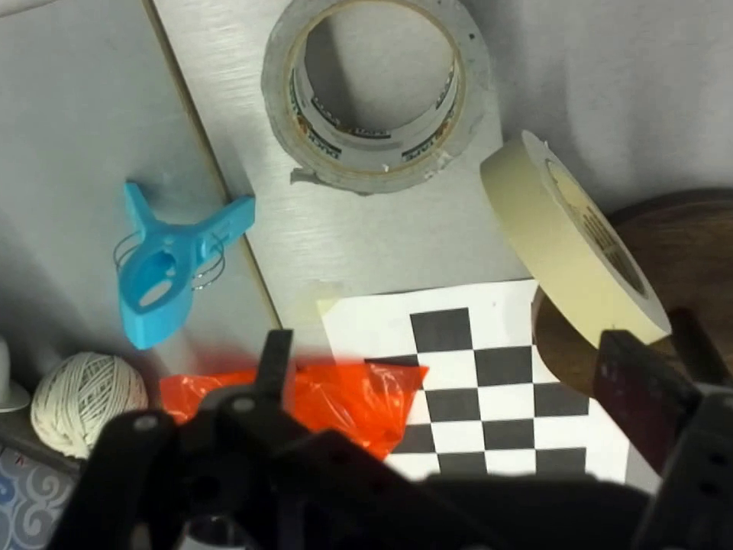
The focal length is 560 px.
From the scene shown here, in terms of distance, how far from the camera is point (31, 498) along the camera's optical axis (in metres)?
0.504

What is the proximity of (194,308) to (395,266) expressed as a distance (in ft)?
0.488

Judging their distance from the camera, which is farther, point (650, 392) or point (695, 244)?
point (695, 244)

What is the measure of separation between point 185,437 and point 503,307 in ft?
0.980

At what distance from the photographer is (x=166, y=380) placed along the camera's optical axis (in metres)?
0.394

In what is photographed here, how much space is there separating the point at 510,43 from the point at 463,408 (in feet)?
0.898

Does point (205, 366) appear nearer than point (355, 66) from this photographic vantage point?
No

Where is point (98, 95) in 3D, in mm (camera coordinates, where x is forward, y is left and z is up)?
(306, 150, 100)

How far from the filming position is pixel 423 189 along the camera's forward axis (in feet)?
1.088

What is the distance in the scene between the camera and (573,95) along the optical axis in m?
0.294

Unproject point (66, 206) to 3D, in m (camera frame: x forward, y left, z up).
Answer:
(0.353, 0.194, 0.044)

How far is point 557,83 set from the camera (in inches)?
11.46

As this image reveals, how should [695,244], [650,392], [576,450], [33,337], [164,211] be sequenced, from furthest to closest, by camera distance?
1. [576,450]
2. [33,337]
3. [164,211]
4. [695,244]
5. [650,392]

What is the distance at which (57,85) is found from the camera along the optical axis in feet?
1.000

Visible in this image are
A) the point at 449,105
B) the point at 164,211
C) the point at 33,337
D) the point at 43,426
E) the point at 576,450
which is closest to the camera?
the point at 449,105

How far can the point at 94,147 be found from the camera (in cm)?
32.5

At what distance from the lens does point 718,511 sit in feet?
0.271

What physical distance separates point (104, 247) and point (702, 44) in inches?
14.18

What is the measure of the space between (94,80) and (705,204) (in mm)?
339

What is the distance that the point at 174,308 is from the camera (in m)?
0.266

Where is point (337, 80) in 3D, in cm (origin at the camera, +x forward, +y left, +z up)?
(29.6, 1.5, 10.3)

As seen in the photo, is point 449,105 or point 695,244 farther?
point 695,244
